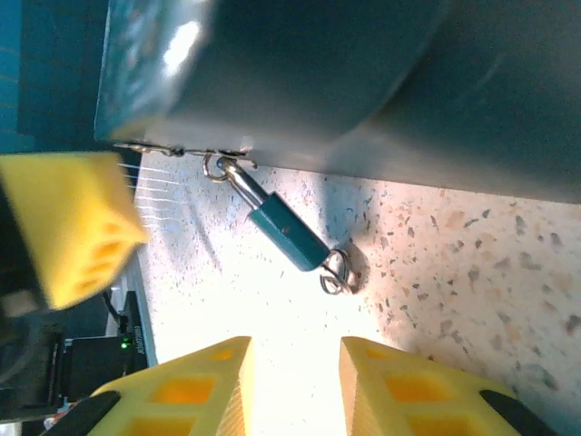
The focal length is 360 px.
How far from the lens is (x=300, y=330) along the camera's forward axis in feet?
0.45

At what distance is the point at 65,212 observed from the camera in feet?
0.35

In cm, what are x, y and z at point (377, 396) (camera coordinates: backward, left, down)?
(-6.2, -1.5, 3.1)

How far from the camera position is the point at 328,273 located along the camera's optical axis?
0.12 metres

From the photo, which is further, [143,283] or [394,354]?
[143,283]

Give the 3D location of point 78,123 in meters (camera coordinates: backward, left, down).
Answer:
(-0.557, 0.338, -0.156)

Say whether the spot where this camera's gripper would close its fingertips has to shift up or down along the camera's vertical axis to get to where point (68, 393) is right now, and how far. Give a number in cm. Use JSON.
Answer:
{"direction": "down", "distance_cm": 13.1}

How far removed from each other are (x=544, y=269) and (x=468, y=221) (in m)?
0.02

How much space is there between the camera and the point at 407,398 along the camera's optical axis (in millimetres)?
73

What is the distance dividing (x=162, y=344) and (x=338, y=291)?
259 millimetres

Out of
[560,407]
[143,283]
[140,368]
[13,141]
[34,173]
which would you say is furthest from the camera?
[13,141]

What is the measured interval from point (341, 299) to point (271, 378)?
0.06 m

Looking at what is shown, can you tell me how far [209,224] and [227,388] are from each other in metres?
0.18

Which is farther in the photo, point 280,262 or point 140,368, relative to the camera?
point 140,368

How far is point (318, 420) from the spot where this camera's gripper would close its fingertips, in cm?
4.5

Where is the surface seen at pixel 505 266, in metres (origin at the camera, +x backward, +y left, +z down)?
(-0.075, -0.045, 0.009)

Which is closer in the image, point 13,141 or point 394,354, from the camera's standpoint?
point 394,354

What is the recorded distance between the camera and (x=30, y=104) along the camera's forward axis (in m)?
0.52

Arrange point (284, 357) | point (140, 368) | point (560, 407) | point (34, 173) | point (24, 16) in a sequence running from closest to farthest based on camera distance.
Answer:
point (560, 407)
point (34, 173)
point (284, 357)
point (140, 368)
point (24, 16)

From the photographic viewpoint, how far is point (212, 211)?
0.773 ft

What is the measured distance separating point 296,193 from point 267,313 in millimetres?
56

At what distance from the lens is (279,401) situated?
14.5 cm

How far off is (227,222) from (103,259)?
10.1 centimetres

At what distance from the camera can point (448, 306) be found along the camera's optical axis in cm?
8.5

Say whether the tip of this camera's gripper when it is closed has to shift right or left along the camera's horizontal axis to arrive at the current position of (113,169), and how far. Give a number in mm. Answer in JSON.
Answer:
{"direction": "left", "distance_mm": 56}

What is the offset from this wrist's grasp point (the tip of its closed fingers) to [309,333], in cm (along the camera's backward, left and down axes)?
(-3.9, -0.5, 0.7)

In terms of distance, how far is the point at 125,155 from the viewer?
605mm
